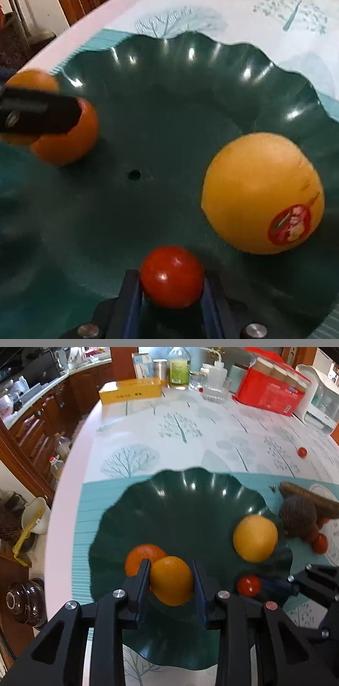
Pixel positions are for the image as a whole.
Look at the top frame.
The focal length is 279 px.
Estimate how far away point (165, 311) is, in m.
0.127
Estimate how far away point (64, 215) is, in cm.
15.7
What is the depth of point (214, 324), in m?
0.086
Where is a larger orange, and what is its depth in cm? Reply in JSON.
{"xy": [262, 193], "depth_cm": 10.0}
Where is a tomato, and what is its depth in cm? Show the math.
Position in the image: (172, 277)
Opposite edges: (140, 277), (204, 277)
Size in pixels = 204 - 140 = 64 px
Physical size ~ 2.7 cm
Depth = focal length * physical size / size in pixels = 279 * 2.7 / 64 = 11.8 cm
